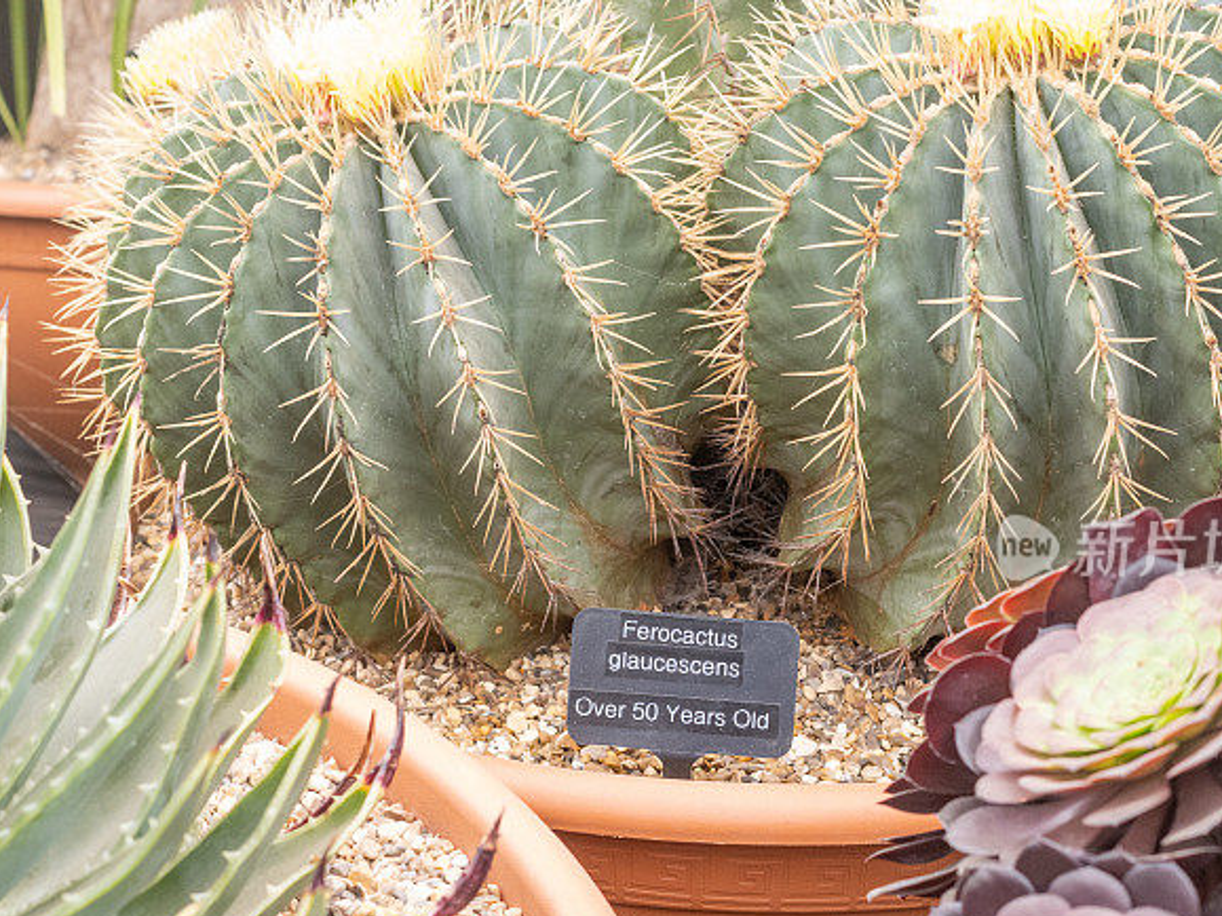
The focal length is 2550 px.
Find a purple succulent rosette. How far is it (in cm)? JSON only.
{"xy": [1130, 689], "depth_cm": 70.3}
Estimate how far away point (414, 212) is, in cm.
102.9
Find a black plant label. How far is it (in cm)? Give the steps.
Pixel: (682, 684)
Edges: (568, 676), (794, 693)
Size in the image = sqrt((794 - 568)^2 + (693 - 676)^2) = 227 px
Real size: about 9.0 cm
Distance from the camera = focal length * real size / size in the image = 2550 * 9.0 / 227 = 101.1 cm
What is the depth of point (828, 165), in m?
1.024
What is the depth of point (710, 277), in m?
1.090
